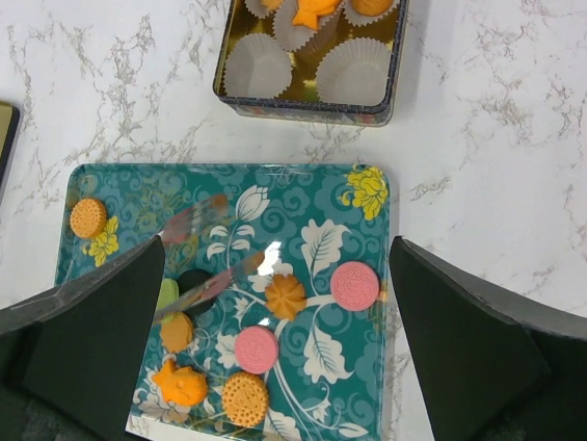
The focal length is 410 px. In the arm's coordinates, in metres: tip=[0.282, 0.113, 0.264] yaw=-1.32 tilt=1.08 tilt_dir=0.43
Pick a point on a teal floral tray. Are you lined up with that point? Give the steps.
Teal floral tray: pixel (326, 211)
Going straight down, the gripper lands at: (361, 260)
Offset right in the picture ≈ -0.032 m
Offset up in the picture ≈ 0.048 m
Picture right, in the arm's axes = (cos(yaw), sin(yaw)) = (cos(-1.32), sin(-1.32)) = (0.248, -0.969)
Picture up, in the arm's axes = (-sin(yaw), cos(yaw)) = (0.969, 0.248)
Move = offset right × picture right + offset up × picture up = -0.032 × (0.248, -0.969) + 0.048 × (0.969, 0.248) = (0.039, 0.043) m
Goal = tip + move = (0.282, 0.113) + (0.039, 0.043) = (0.321, 0.156) m
Distance to move = √(0.039² + 0.043²) = 0.058 m
Lined up (within 0.02 m)? 0.058 ≥ 0.02, so no
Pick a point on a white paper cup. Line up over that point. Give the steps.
White paper cup: pixel (257, 71)
Going straight down, the gripper lands at: (361, 260)
Offset right in the picture ≈ -0.101 m
Offset up in the picture ≈ 0.202 m
Picture right, in the arm's axes = (cos(yaw), sin(yaw)) = (cos(-1.32), sin(-1.32)) = (0.248, -0.969)
Picture up, in the arm's axes = (-sin(yaw), cos(yaw)) = (0.969, 0.248)
Move = offset right × picture right + offset up × picture up = -0.101 × (0.248, -0.969) + 0.202 × (0.969, 0.248) = (0.171, 0.148) m
Goal = tip + move = (0.282, 0.113) + (0.171, 0.148) = (0.453, 0.261) m
Distance to move = √(0.171² + 0.148²) = 0.226 m
Lined up before moving (within 0.02 m)? 0.226 ≥ 0.02, so no
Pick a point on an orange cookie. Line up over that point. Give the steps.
Orange cookie: pixel (88, 212)
Going straight down, the gripper lands at: (361, 260)
Offset right in the picture ≈ -0.312 m
Offset up in the picture ≈ 0.059 m
Picture right, in the arm's axes = (cos(yaw), sin(yaw)) = (cos(-1.32), sin(-1.32)) = (0.248, -0.969)
Picture up, in the arm's axes = (-sin(yaw), cos(yaw)) = (0.969, 0.248)
Move = offset right × picture right + offset up × picture up = -0.312 × (0.248, -0.969) + 0.059 × (0.969, 0.248) = (-0.020, 0.317) m
Goal = tip + move = (0.282, 0.113) + (-0.020, 0.317) = (0.262, 0.430) m
Distance to move = √((-0.020)² + 0.317²) = 0.318 m
Lined up before moving (within 0.02 m)? 0.318 ≥ 0.02, so no
